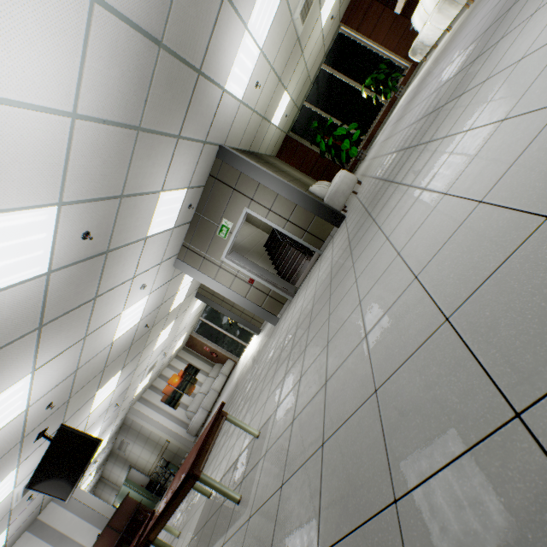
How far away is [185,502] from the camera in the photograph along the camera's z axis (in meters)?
5.38

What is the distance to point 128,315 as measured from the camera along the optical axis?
21.8 ft

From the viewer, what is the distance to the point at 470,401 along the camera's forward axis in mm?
862

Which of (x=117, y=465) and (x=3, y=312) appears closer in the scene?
(x=3, y=312)

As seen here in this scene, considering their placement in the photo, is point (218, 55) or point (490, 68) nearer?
point (490, 68)

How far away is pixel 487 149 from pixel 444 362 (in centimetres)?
141

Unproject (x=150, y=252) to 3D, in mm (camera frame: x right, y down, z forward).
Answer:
(-2654, -453, 5918)

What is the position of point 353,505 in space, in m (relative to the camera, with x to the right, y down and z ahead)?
(0.32, 0.92, 1.09)

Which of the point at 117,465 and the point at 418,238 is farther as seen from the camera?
the point at 117,465

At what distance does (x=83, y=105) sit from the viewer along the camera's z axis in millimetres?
2791

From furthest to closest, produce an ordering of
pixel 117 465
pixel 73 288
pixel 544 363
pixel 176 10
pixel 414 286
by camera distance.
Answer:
pixel 117 465 → pixel 73 288 → pixel 176 10 → pixel 414 286 → pixel 544 363

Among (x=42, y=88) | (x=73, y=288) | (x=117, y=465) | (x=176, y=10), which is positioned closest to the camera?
(x=42, y=88)

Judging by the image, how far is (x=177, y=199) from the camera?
5730 mm

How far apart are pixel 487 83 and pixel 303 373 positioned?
9.88ft

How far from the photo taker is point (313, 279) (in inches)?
223

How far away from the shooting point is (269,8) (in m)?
5.03

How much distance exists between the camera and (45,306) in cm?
385

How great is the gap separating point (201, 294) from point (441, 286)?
11359 mm

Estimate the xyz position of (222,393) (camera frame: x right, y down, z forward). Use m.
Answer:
(-2.49, 5.87, 13.38)

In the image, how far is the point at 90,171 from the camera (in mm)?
3307

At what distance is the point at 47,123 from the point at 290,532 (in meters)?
3.70

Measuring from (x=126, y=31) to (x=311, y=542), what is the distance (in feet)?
14.2

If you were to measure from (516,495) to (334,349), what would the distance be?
162 cm
